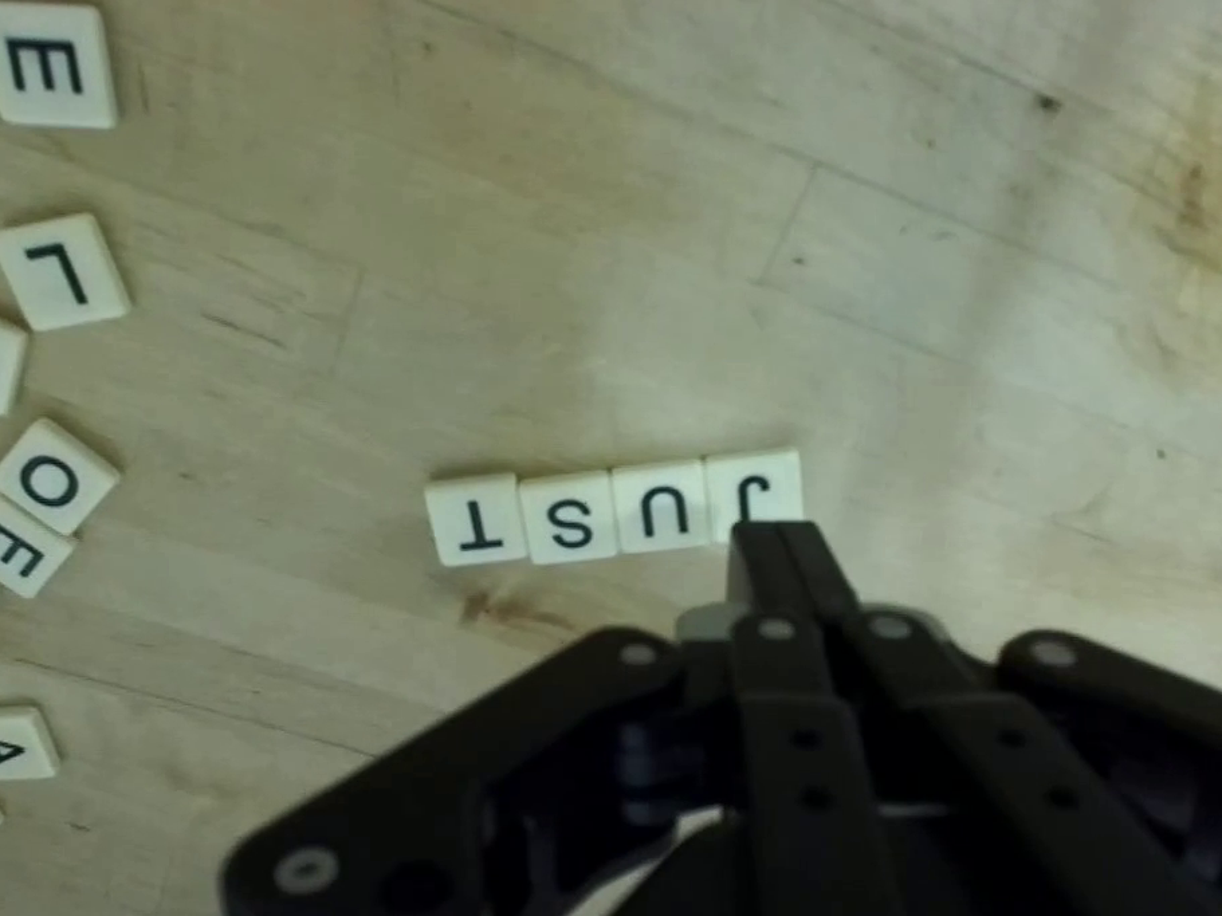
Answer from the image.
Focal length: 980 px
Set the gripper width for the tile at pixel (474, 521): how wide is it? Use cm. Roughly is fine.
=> 2
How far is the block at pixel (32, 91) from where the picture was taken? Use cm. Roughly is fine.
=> 16
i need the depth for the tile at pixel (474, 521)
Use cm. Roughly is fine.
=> 20
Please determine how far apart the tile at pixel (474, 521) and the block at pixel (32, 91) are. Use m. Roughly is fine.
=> 0.11
